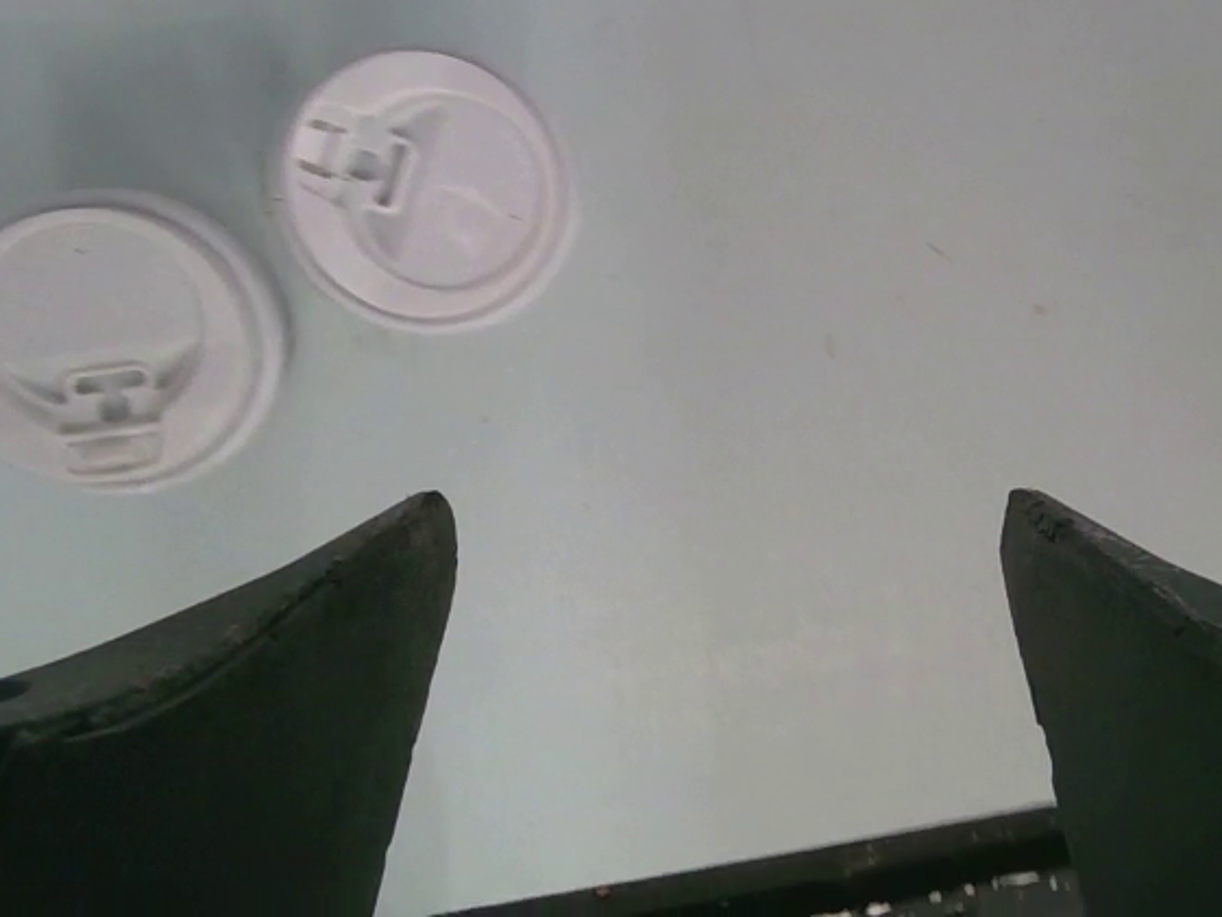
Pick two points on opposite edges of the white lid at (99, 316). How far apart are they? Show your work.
Actual size ≈ 8.2 cm
Edge pixels: (52, 210), (173, 481)
Size in pixels = √((173 − 52)² + (481 − 210)²) = 297 px
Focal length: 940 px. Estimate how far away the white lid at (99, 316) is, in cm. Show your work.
Depth = focal length × actual size ÷ size in pixels = 940 × 8.2 ÷ 297 = 26.0 cm
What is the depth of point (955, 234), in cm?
42.8
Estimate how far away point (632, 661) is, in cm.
41.4
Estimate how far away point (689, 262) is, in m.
0.402
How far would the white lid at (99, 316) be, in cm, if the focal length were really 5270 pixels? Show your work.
Depth = focal length × actual size ÷ size in pixels = 5270 × 8.2 ÷ 297 = 145.5 cm
